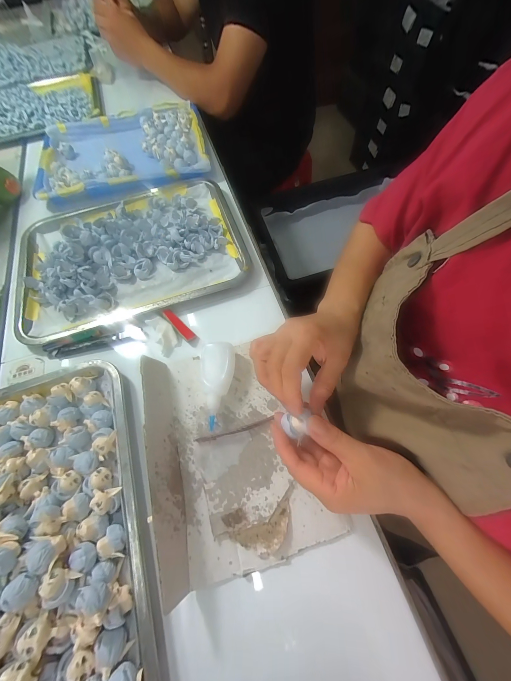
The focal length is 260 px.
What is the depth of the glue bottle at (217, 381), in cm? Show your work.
Endpoints: (214, 342), (214, 431)
Real span ≈ 10.9 cm
Span in pixels = 431 - 342 = 89 px
Depth = focal length * real span / span in pixels = 260 * 10.9 / 89 = 31.8 cm
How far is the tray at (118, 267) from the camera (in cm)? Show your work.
Endpoints: (14, 301), (236, 224)
Real span ≈ 37.4 cm
Span in pixels = sqrt((236 - 14)^2 + (301 - 224)^2) = 235 px
Depth = focal length * real span / span in pixels = 260 * 37.4 / 235 = 41.4 cm
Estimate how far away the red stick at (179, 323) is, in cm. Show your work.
Endpoints: (165, 309), (193, 341)
Real span ≈ 6.0 cm
Span in pixels = sqrt((193 - 165)^2 + (341 - 309)^2) = 43 px
Depth = focal length * real span / span in pixels = 260 * 6.0 / 43 = 36.3 cm
